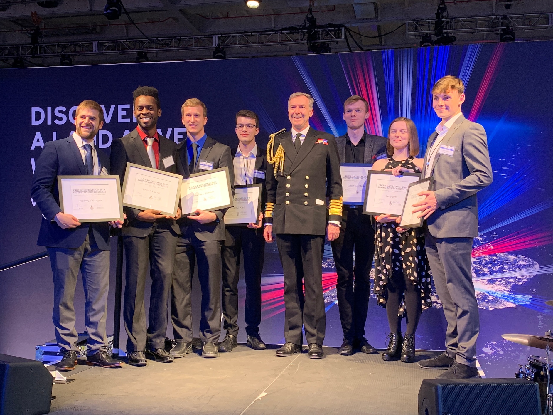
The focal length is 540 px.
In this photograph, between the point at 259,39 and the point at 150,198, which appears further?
the point at 259,39

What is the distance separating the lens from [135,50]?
34.8 feet

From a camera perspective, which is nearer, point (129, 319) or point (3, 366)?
point (3, 366)

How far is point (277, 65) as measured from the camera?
5.94 meters

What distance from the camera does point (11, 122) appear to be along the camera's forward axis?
640 centimetres

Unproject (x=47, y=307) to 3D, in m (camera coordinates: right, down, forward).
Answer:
(-2.67, 1.17, 6.29)

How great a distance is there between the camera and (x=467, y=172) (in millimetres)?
3575

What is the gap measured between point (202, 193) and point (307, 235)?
87 cm

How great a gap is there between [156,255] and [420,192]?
1986 millimetres

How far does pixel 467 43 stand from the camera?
10848 mm

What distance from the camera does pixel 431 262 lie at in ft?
12.2

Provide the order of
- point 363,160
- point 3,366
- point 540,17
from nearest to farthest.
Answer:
point 3,366
point 363,160
point 540,17

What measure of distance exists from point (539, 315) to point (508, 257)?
2.15ft

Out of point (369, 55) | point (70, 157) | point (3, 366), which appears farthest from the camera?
point (369, 55)

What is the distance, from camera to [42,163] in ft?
12.5

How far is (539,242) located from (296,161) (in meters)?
2.89

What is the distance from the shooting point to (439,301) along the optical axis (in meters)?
5.65

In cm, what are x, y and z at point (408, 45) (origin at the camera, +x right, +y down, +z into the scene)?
(260, -319, 1076)

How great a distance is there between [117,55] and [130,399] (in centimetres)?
1041

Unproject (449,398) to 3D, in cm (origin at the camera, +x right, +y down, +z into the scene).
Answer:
(76, 84, 240)

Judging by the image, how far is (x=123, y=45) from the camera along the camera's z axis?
36.9ft

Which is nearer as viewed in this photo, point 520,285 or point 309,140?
point 309,140

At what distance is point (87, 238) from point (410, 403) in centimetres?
239
